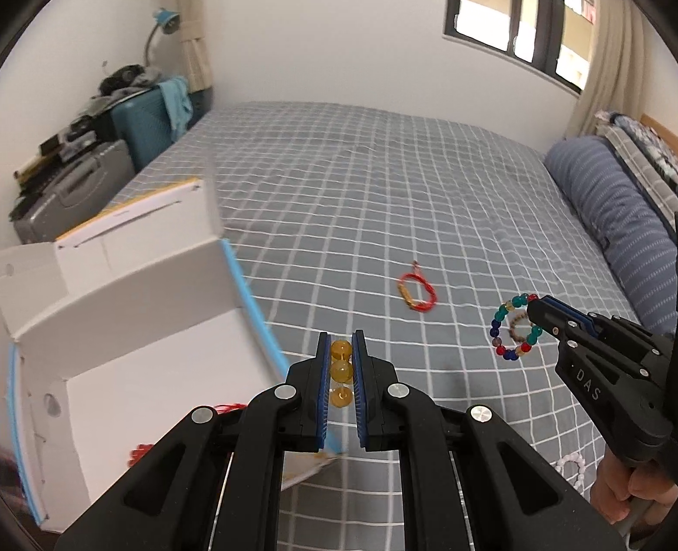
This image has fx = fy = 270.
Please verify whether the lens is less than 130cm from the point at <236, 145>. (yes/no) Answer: yes
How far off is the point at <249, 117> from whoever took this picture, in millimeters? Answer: 857mm
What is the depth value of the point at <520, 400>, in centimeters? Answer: 26.2cm
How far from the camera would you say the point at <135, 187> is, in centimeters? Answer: 58.3cm
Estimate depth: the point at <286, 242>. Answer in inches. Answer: 17.5in
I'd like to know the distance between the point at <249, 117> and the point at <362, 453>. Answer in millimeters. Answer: 1075mm
